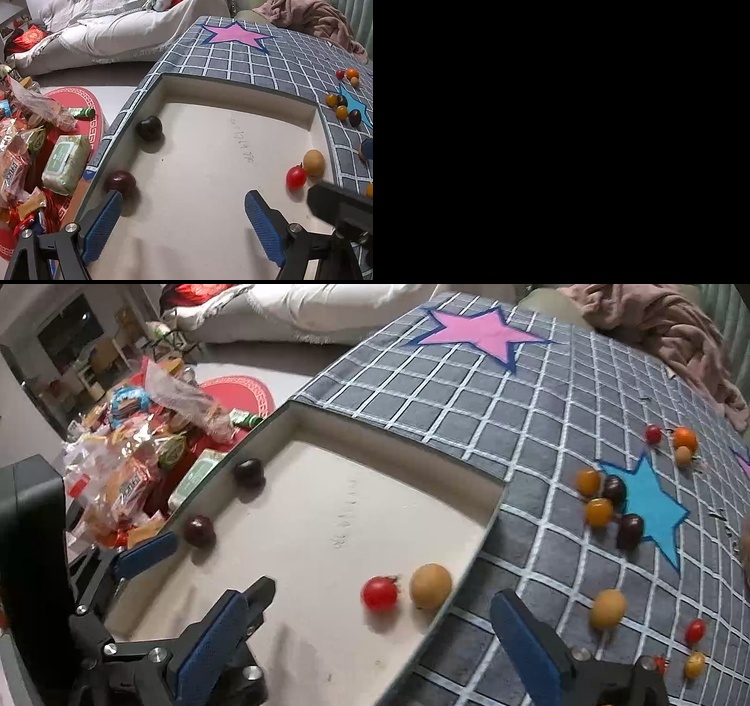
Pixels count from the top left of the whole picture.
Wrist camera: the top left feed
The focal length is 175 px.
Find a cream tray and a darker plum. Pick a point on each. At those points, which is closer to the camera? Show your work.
Cream tray: pixel (238, 97), depth ≈ 20.1 cm
Darker plum: pixel (149, 128), depth ≈ 17.6 cm
Depths: 17.6 < 20.1
Closer to the camera: darker plum
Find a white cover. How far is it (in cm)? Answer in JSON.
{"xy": [125, 21], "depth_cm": 87.5}
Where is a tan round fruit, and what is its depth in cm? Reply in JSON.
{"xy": [313, 159], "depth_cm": 13.6}
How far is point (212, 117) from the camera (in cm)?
20.2
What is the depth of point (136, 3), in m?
1.097
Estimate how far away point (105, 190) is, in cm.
13.8
